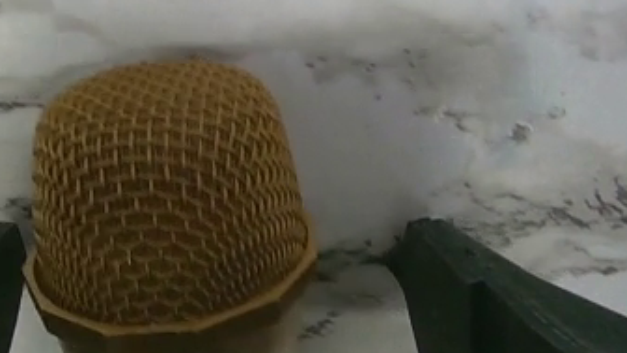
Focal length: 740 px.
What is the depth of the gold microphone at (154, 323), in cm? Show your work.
Actual size ≈ 4.2 cm
Edge pixels: (45, 323), (295, 323)
Size in pixels = 295 − 45 = 250 px
Depth = focal length × actual size / size in pixels = 740 × 4.2 / 250 = 12.4 cm
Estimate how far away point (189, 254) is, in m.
0.115
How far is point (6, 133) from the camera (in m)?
0.148
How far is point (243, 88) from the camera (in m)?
0.125
